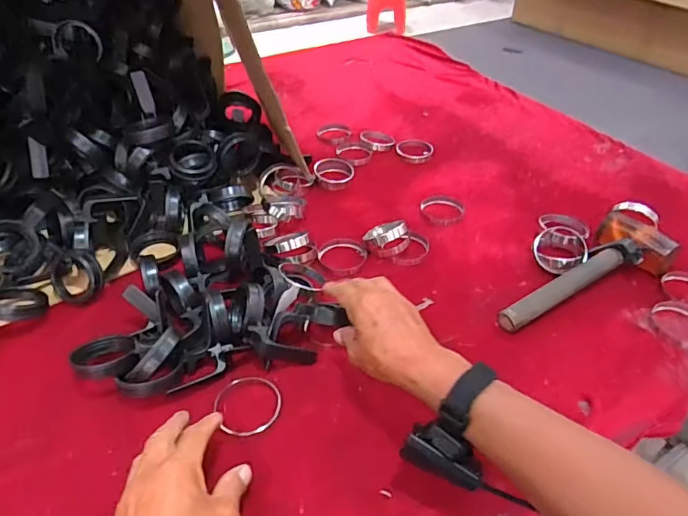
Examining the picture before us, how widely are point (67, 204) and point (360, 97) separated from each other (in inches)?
24.60

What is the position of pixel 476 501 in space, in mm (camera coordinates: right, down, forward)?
(121, 223, 448)

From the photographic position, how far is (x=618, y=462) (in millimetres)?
322

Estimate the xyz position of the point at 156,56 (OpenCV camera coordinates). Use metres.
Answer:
(-0.308, -0.330, 0.803)

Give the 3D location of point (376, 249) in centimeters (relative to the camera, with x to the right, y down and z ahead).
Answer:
(4.7, -1.2, 70.0)

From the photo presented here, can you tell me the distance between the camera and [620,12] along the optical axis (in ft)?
3.74

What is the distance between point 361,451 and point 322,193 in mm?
457

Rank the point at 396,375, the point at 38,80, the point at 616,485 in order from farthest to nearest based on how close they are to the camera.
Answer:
the point at 38,80
the point at 396,375
the point at 616,485

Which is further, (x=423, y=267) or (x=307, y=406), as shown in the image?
(x=423, y=267)

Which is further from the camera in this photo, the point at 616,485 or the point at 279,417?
the point at 279,417

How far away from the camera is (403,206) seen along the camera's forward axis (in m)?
0.80

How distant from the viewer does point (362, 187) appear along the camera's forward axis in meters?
0.84

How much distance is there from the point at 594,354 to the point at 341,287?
0.987 ft

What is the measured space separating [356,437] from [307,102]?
2.489 feet

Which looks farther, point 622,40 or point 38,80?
point 622,40

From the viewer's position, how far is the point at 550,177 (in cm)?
81.9

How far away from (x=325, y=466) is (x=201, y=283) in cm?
27.1

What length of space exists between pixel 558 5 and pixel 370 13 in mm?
1503

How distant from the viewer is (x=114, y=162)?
0.70 m

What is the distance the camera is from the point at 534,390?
1.769 feet

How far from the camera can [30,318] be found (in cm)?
60.8

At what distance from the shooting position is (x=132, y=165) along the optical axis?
679 millimetres

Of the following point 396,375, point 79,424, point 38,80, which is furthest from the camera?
point 38,80
